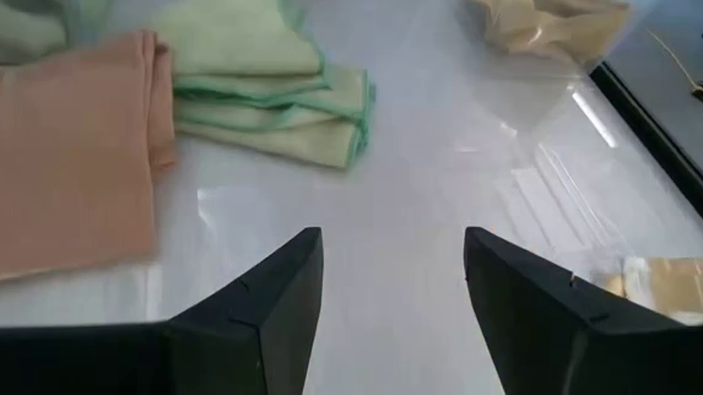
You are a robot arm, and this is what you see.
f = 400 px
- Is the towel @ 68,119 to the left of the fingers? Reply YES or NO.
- YES
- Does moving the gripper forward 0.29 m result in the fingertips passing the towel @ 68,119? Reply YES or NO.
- YES
